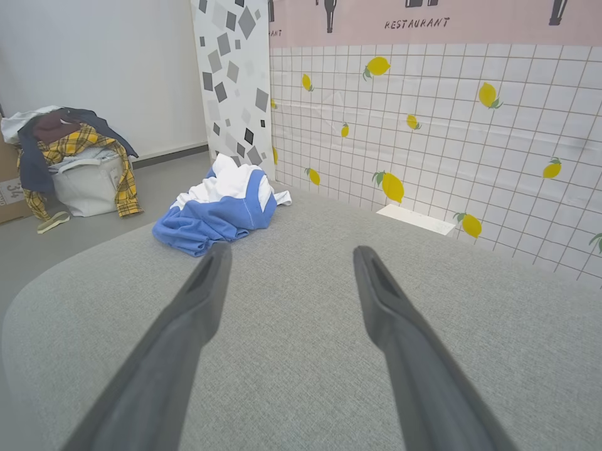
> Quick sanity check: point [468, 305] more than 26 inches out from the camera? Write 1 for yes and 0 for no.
0
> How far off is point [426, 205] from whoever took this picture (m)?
Around 0.977 meters.
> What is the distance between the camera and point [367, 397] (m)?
Around 0.243 meters.
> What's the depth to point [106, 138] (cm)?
Around 124.6 centimeters.
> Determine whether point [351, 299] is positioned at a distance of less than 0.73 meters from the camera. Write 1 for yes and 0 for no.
1
